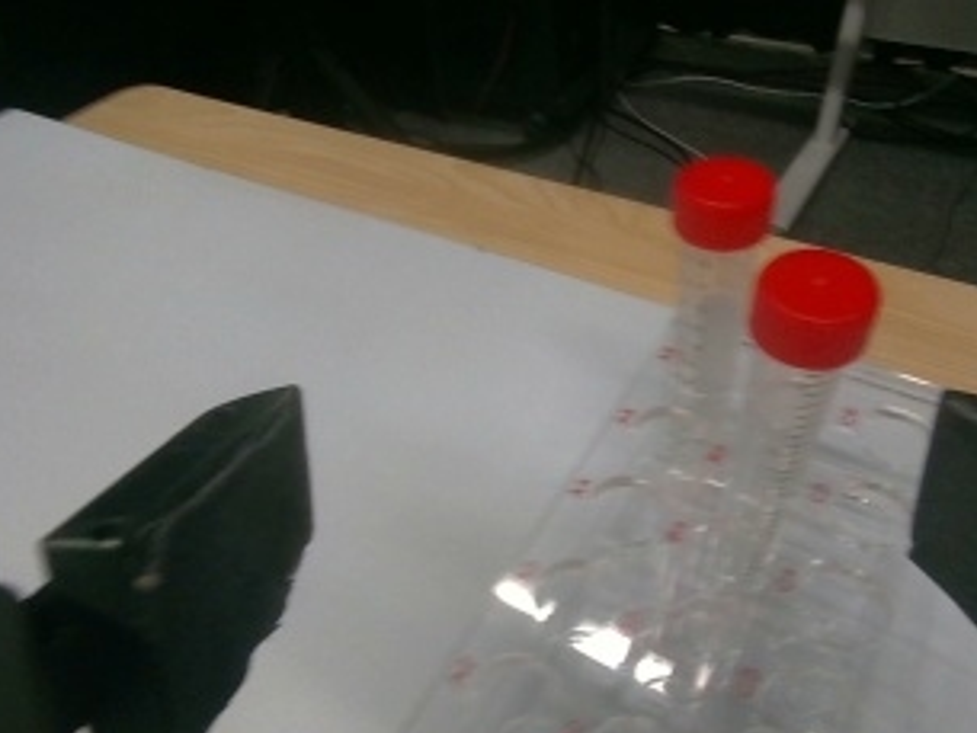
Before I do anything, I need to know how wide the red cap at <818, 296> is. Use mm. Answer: Best guess: 19 mm.
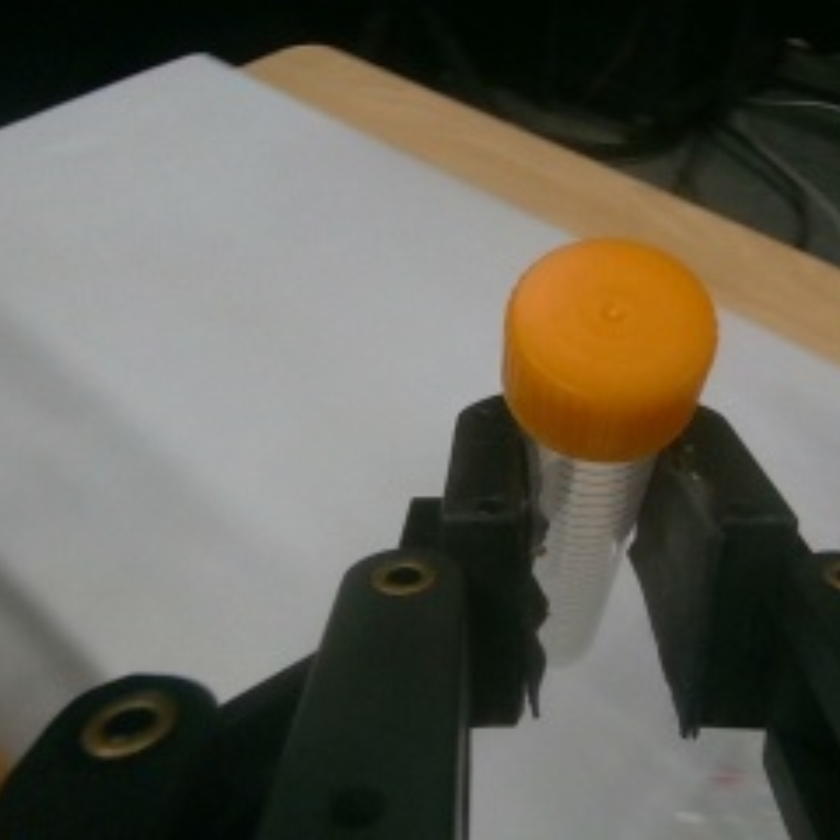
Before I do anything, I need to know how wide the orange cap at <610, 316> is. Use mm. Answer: Best guess: 16 mm.
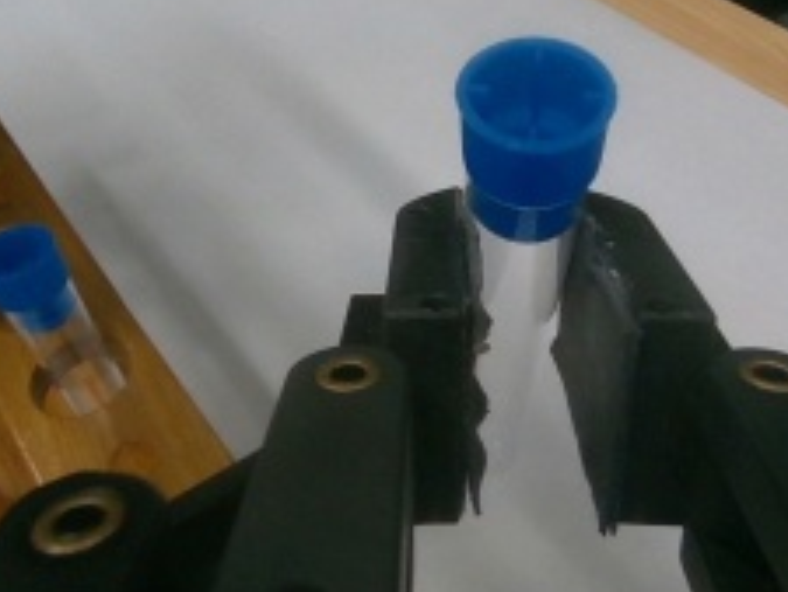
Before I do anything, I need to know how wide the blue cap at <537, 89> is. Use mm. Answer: Best guess: 12 mm.
